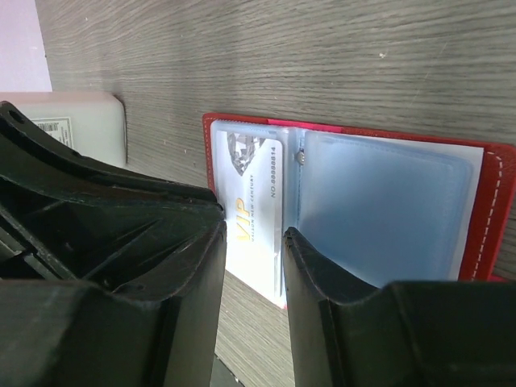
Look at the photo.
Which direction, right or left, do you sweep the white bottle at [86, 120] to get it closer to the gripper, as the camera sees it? Right.
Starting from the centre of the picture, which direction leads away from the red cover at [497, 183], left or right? Left.
